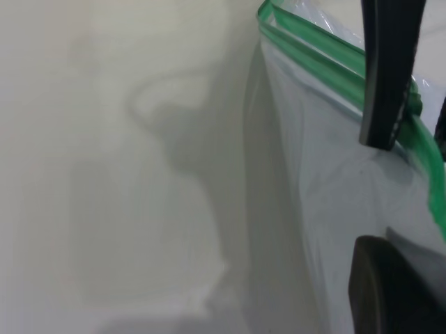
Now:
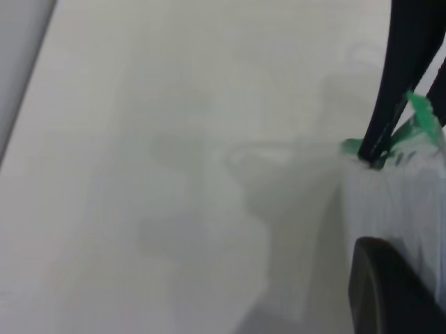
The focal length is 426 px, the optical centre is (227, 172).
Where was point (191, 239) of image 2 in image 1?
[33, 213]
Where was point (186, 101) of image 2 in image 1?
[6, 18]
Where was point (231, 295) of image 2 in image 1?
[94, 278]
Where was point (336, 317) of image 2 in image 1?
[227, 279]
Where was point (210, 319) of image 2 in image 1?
[70, 314]
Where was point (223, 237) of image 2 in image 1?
[78, 204]
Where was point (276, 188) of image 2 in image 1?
[143, 128]
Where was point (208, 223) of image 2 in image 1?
[54, 189]
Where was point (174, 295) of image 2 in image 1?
[17, 293]
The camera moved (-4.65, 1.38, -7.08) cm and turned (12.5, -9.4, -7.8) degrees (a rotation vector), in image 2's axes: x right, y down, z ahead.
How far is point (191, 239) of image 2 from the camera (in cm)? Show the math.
Match in image 1: (33, 213)
Lens distortion: small
With the camera's turn undone = (33, 213) rotated by (-12.5, 9.4, 7.8) degrees = (97, 283)
Shift in x = 97 - 191 = -94 px
Pixels from centre = 97 - 227 = -130 px
Depth = (focal length · move right - pixels from centre · move ahead) / shift = (426 · (-4.65) - (-130) · (-7.08)) / (-94) = (-1980.9 - 920.4) / (-94) = -2901.3 / (-94) = 30.9 cm
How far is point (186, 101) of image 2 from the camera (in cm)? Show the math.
Match in image 1: (6, 18)
Lens distortion: small
With the camera's turn undone = (6, 18) rotated by (-12.5, 9.4, 7.8) degrees = (112, 102)
Shift in x = 112 - 186 = -74 px
Pixels from centre = 112 - 227 = -115 px
Depth = (focal length · move right - pixels from centre · move ahead) / shift = (426 · (-4.65) - (-115) · (-7.08)) / (-74) = (-1980.9 - 814.2) / (-74) = -2795.1 / (-74) = 37.8 cm
